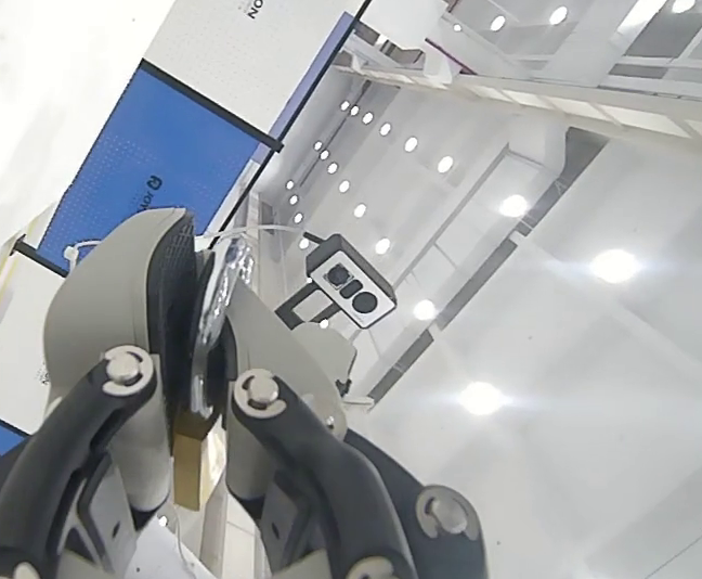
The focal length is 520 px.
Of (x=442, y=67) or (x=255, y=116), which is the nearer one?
(x=255, y=116)

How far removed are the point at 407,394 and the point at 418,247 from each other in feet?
8.77

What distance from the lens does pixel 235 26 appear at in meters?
2.52

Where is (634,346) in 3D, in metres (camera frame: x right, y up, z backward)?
(3.048, -0.614, -6.623)

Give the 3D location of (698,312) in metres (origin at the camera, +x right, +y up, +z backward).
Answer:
(3.517, -0.229, -6.287)

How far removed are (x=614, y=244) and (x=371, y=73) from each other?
21.358 feet

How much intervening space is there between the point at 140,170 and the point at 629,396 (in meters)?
5.81

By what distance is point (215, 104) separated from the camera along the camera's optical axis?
105.74 inches

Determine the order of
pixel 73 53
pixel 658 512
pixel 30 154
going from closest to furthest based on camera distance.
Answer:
pixel 73 53, pixel 30 154, pixel 658 512

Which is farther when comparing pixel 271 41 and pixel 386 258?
pixel 386 258

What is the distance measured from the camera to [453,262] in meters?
9.42

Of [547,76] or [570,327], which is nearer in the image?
[570,327]

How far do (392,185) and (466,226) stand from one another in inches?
89.29

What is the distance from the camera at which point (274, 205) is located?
12517 mm

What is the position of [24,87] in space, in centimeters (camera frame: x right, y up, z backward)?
(-20.3, 12.9, -28.3)

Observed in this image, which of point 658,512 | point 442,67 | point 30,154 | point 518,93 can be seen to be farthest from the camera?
point 442,67

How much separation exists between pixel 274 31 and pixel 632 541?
5.87m

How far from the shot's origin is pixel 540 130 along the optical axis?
910.7 centimetres

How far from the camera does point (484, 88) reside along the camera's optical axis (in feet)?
30.57

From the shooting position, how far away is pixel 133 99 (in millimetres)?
2597

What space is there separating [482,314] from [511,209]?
1.76 m

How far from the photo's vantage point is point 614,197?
7618 mm

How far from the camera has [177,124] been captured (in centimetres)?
269.5
